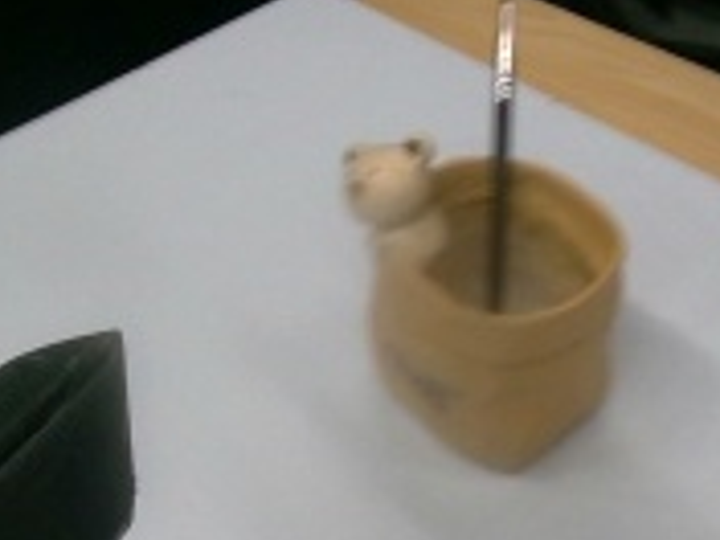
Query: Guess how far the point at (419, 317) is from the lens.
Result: around 26.1 cm
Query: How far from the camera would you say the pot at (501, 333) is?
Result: around 24.5 cm
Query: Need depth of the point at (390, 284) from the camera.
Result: around 27.1 cm
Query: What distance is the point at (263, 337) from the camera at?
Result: around 35.4 cm
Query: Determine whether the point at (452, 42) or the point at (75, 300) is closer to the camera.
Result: the point at (75, 300)
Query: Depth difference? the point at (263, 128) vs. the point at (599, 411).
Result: around 15.1 cm
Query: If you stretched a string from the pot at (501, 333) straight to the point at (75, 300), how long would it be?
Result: around 21.1 cm
